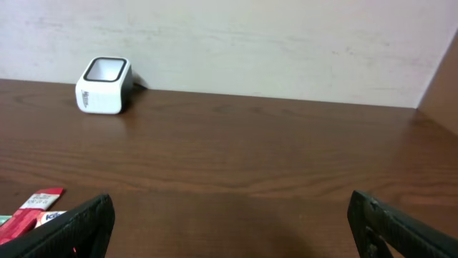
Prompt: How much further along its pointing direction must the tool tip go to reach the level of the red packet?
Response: approximately 108 mm

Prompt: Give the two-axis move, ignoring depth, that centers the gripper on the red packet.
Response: 223 mm to the left and 125 mm down

